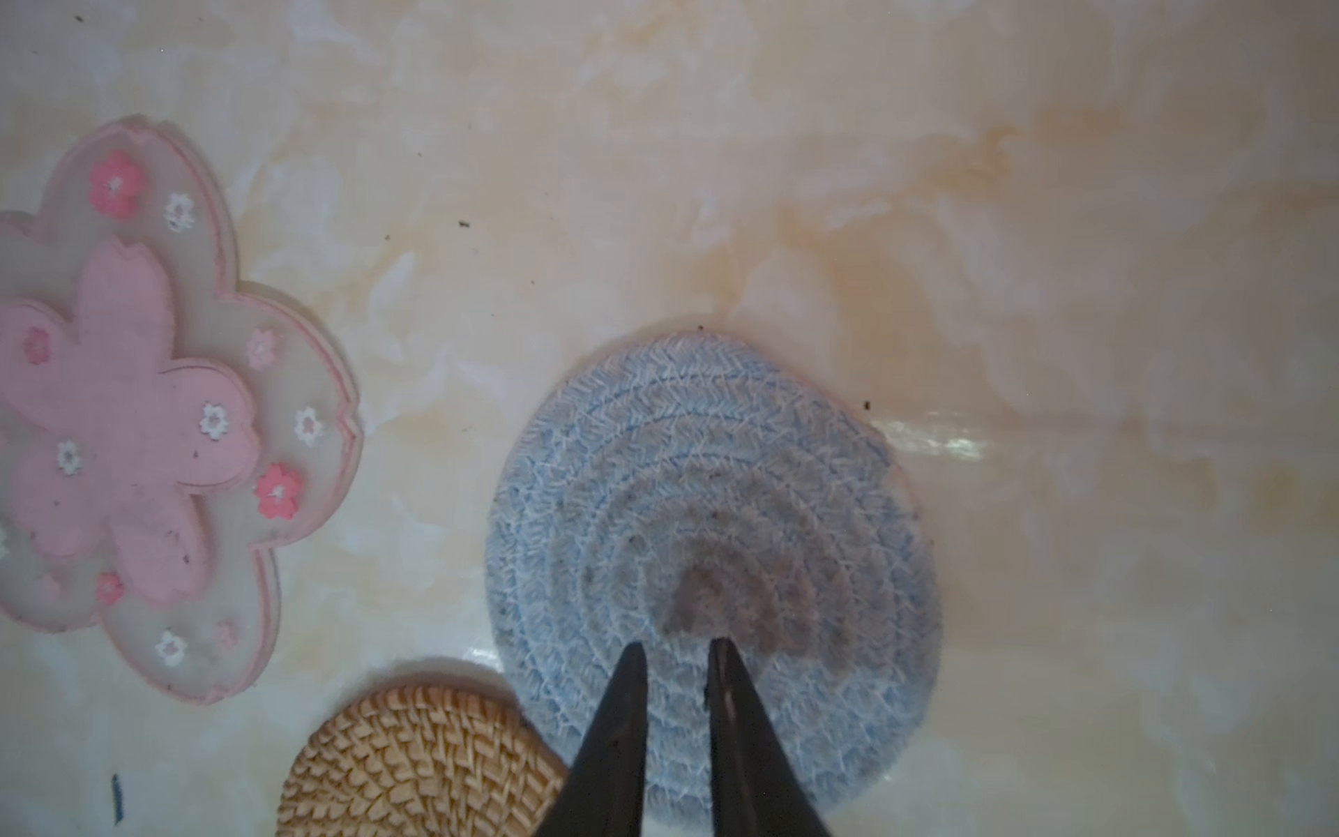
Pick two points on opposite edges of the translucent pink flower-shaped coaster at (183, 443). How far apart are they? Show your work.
Physical size: about 15.5 cm
Edge pixels: (180, 137), (180, 698)
Size in pixels = 698 - 137 = 561 px
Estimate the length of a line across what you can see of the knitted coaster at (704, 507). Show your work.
Physical size: about 10.6 cm
Edge pixels: (492, 619), (925, 539)
Size in pixels = sqrt((925 - 492)^2 + (619 - 539)^2) = 440 px
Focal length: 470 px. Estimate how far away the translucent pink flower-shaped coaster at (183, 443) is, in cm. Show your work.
Depth = focal length * physical size / size in pixels = 470 * 15.5 / 561 = 13.0 cm
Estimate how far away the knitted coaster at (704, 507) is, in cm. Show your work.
Depth = focal length * physical size / size in pixels = 470 * 10.6 / 440 = 11.3 cm
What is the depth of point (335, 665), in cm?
13.4
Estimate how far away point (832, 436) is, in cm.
10.4
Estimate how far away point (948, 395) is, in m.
0.099
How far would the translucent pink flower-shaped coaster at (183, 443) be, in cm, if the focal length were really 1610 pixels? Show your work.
Depth = focal length * physical size / size in pixels = 1610 * 15.5 / 561 = 44.5 cm
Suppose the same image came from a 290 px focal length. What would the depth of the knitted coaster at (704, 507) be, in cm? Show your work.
Depth = focal length * physical size / size in pixels = 290 * 10.6 / 440 = 7.0 cm
